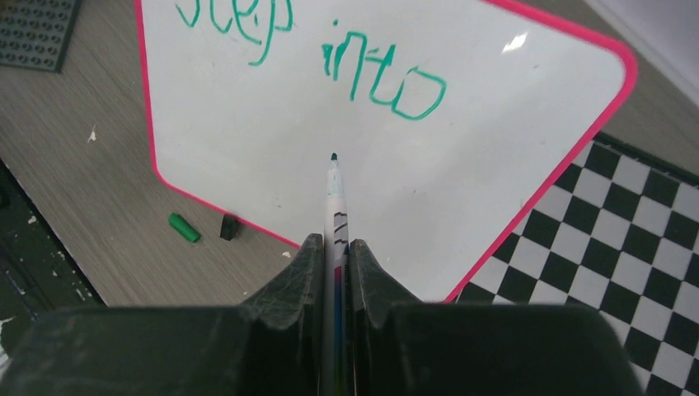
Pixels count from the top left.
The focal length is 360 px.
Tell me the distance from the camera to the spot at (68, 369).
3.1 cm
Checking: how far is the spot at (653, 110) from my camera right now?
44.6 cm
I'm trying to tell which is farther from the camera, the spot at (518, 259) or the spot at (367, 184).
The spot at (518, 259)
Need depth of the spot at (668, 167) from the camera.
41.5 cm
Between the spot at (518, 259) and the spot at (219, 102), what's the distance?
34.8 cm
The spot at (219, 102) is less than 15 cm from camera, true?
No
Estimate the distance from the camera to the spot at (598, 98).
22.6 cm
